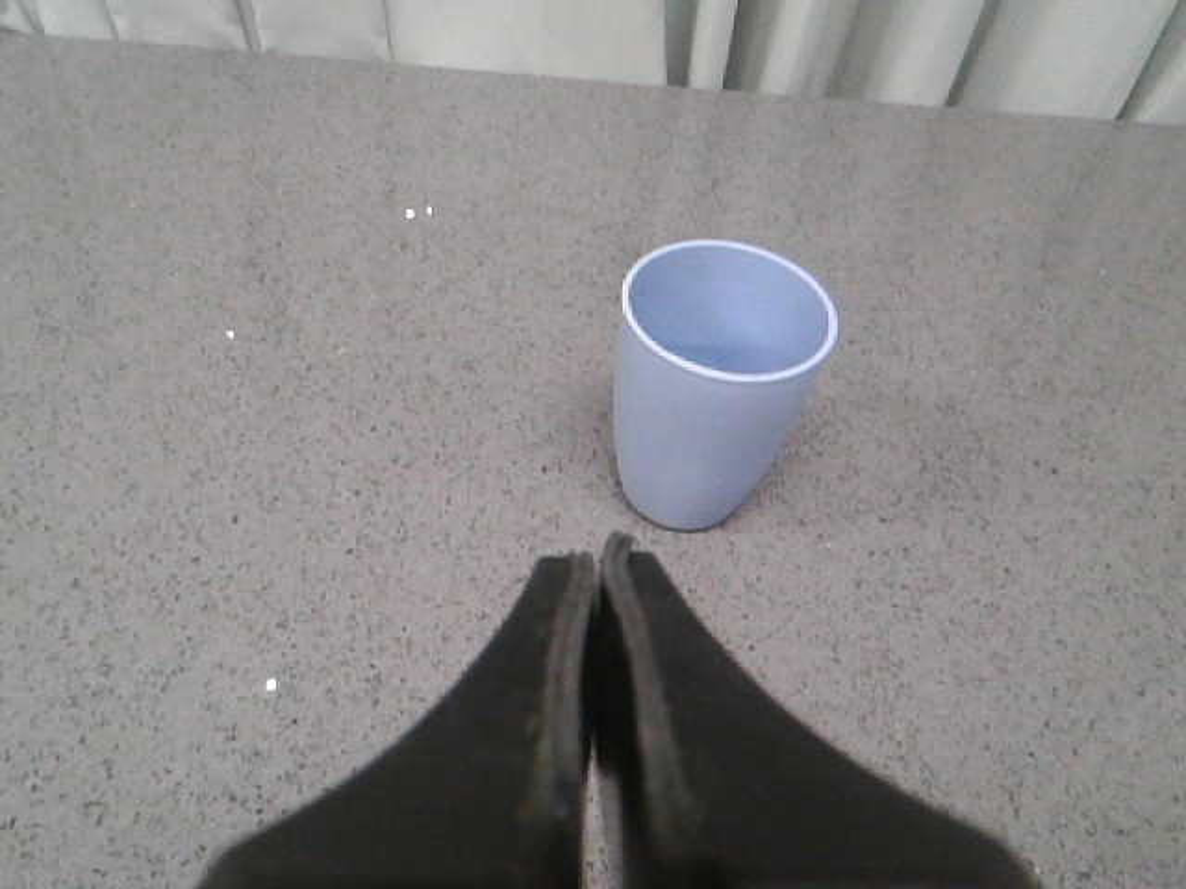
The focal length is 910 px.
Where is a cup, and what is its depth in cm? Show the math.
Position in the image: (727, 334)
Edges: (708, 526), (736, 242)
Size in pixels = √((736 − 708)² + (526 − 242)²) = 285 px
Real size ≈ 11.7 cm
Depth = focal length × real size / size in pixels = 910 × 11.7 / 285 = 37.4 cm
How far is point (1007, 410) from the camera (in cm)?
45.6
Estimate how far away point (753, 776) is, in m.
0.069
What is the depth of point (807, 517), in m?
0.396
